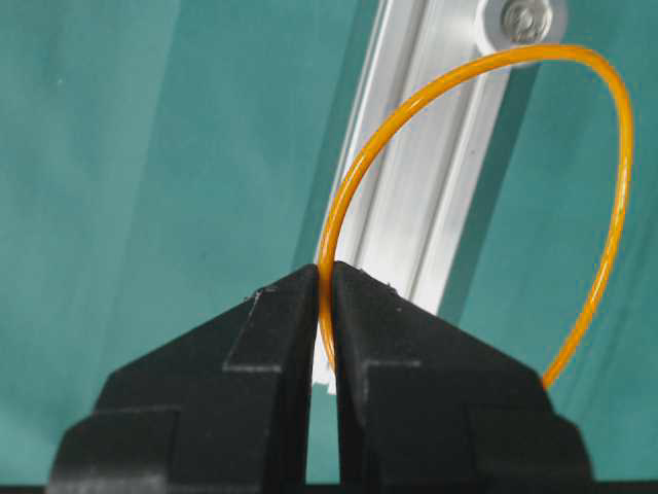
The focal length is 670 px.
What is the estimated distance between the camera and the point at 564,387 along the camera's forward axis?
1.217ft

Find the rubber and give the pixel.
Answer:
(355,181)

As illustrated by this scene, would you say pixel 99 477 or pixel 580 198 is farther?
pixel 580 198

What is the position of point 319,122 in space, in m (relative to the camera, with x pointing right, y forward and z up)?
(-0.003, 0.315, 0.063)

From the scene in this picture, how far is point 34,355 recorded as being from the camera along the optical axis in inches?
13.26

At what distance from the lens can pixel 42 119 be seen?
30.1 cm

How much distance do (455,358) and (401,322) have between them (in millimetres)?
17

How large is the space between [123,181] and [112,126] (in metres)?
0.03

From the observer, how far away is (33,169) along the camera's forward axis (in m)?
0.31

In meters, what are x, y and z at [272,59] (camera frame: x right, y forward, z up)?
(-0.024, 0.304, 0.090)

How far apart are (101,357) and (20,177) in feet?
0.32

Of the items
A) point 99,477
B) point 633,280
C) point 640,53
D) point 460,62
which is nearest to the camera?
point 99,477

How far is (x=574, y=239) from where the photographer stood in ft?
1.13

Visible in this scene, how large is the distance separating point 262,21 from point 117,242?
12.4cm

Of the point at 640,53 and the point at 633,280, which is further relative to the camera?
the point at 633,280

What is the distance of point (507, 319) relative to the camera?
0.35m

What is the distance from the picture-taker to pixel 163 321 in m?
0.34

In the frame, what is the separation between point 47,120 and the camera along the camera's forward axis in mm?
302
